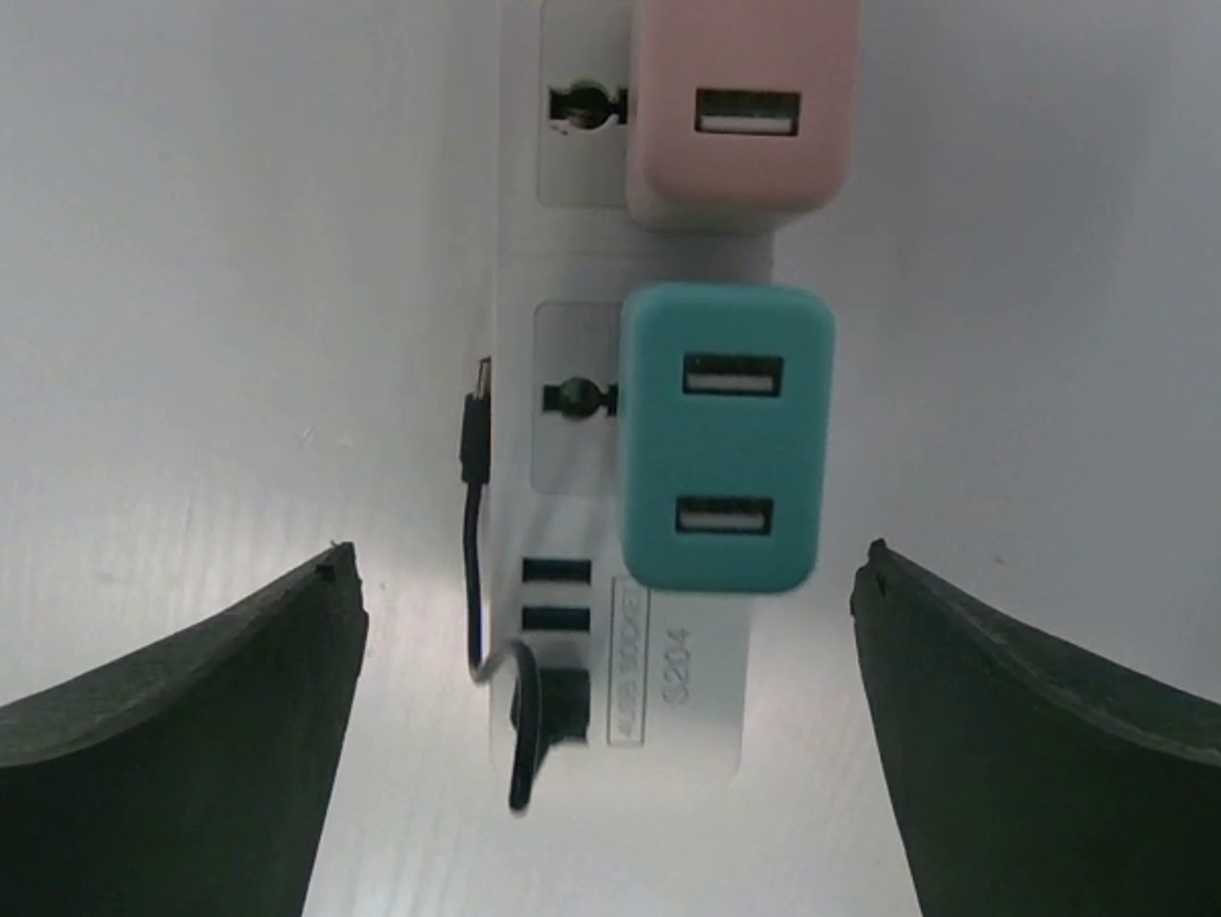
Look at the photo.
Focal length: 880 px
Quick one: the plug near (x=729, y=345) narrower than 60 mm? Yes.
If the white power strip were slid to the plug, which way would it move in the image, down or up? Up.
Imagine the robot picked up the white power strip and placed it at the plug. Would it have moved the object closer to the camera or farther from the camera? Closer.
